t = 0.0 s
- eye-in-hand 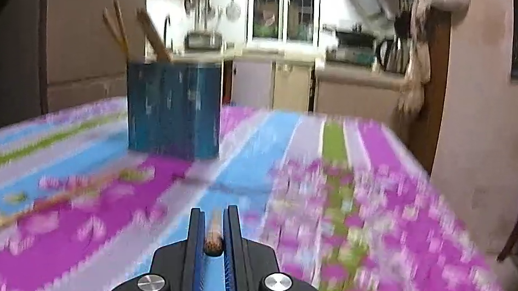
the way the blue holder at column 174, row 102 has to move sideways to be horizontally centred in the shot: right.
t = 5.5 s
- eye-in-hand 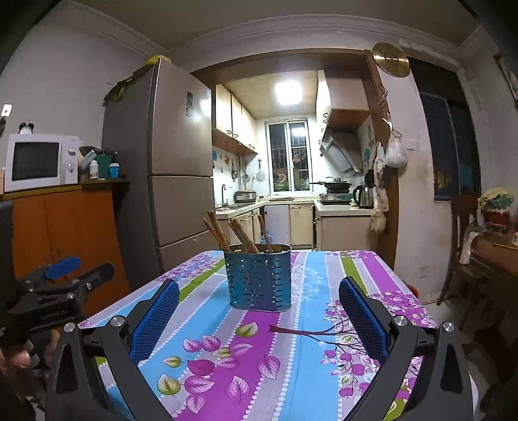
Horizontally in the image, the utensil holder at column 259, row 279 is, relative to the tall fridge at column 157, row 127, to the right.
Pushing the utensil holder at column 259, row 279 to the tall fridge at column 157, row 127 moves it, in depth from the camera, farther
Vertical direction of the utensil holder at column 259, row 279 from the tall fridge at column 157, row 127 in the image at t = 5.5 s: down
